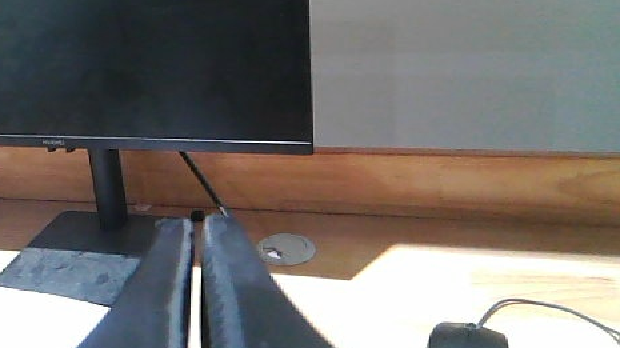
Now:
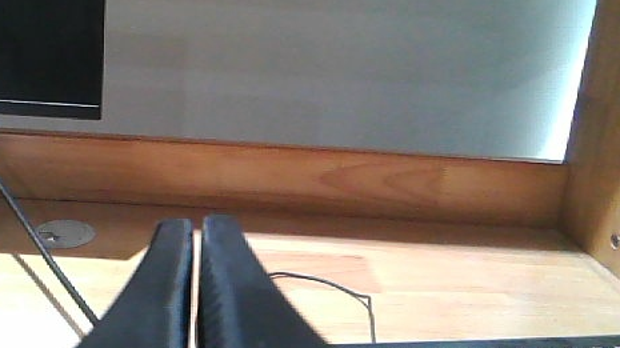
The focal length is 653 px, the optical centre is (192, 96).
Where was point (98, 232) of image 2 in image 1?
[318, 248]
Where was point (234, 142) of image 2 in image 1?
[454, 151]
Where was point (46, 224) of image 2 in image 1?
[268, 239]
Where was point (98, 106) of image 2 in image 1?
[309, 142]
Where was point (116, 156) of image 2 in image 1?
[330, 169]
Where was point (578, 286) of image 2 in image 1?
out of view
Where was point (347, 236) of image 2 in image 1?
[593, 252]
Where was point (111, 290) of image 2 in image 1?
[335, 313]
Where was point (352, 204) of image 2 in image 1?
[599, 214]
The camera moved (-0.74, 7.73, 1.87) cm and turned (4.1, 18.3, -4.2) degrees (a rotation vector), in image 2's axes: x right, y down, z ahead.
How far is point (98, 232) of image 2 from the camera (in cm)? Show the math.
In image 1: (318, 248)
Lens distortion: small
Corrected for the turn = (318, 248) rotated by (-4.1, -18.3, 4.2) degrees = (95, 298)
Disparity in y = 298 − 232 = 66 px
Pixels from centre = 298 − 96 = 202 px
Depth = (focal length × move down − pixels from centre × move ahead) / disparity = (653 × 7.73 − 202 × 1.87) / 66 = (5047.69 − 377.74) / 66 = 4669.95 / 66 = 70.8 cm
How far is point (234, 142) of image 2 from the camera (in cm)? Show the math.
In image 1: (454, 151)
Lens distortion: small
Corrected for the turn = (454, 151) rotated by (-4.1, -18.3, 4.2) degrees = (228, 204)
Disparity in y = 204 − 142 = 62 px
Pixels from centre = 204 − 96 = 108 px
Depth = (focal length × move down − pixels from centre × move ahead) / disparity = (653 × 7.73 − 108 × 1.87) / 62 = (5047.69 − 201.96) / 62 = 4845.73 / 62 = 78.2 cm
